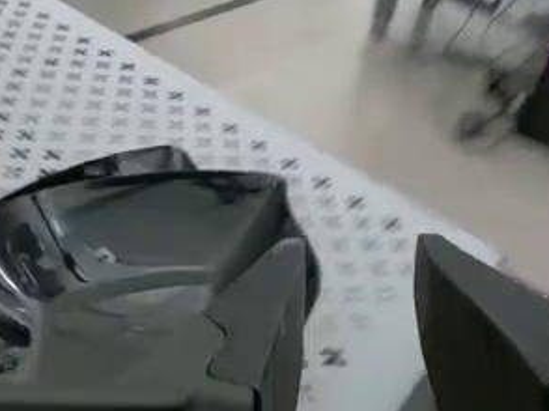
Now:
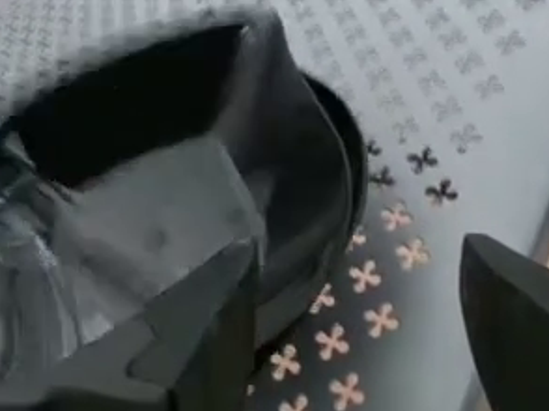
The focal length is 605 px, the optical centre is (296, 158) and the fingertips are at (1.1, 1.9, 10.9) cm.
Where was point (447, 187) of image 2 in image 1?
[340, 354]
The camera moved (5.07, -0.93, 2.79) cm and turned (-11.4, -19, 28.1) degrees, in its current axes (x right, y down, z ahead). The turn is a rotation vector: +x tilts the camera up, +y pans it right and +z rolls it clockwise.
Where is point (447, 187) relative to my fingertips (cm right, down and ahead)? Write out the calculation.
In image 1: (340, 354)
Lens distortion: small
Corrected for the turn = (340, 354) rotated by (11.4, 19, -28.1) degrees = (608, 148)
Disparity in x = 608 - 447 = 161 px
Pixels from centre = 608 - 296 = 312 px
Depth = (focal length × move right - pixels from centre × move ahead) / disparity = (605 × 5.07 - 312 × 2.79) / 161 = (3067.35 - 870.48) / 161 = 2196.87 / 161 = 13.6 cm
Right of the camera = (x - centre x) × depth / focal length = (447 - 296) × 13.6 / 605 = 3.4 cm
Down from the camera = (y - centre y) × depth / focal length = (187 - 158) × 13.6 / 605 = 0.7 cm
Offset = (right, down, depth) - fingertips = (3.4, 0.7, 13.6) - (1.1, 1.9, 10.9) = (2.3, -1.2, 2.7) cm
Would the fingertips close on that exact spot? no
